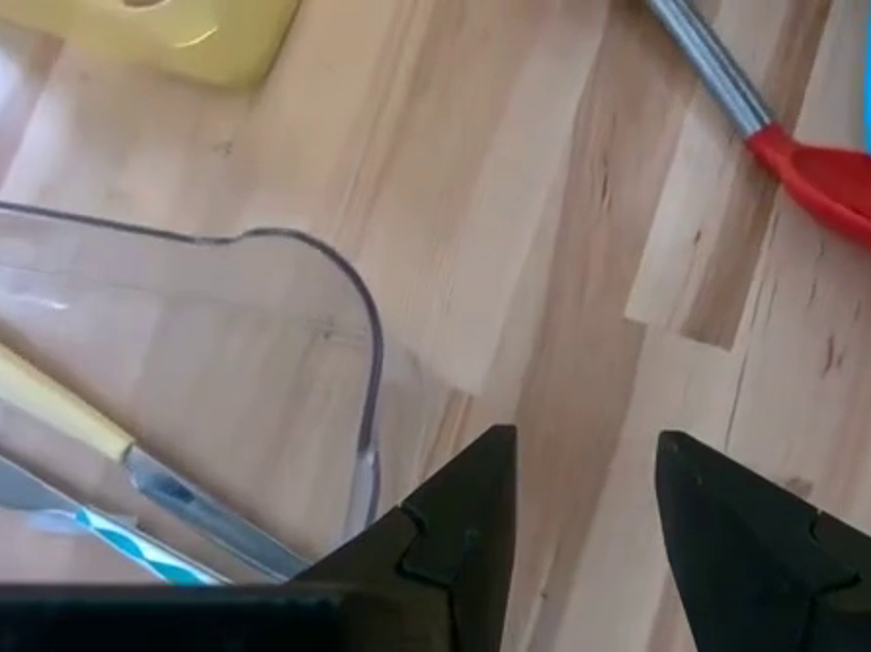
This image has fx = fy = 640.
With the gripper as reference, the yellow-handled knife at pixel x=16, y=381 sits to the left.
The distance from the camera to the yellow-handled knife at pixel x=16, y=381 comes out to 242 millimeters.
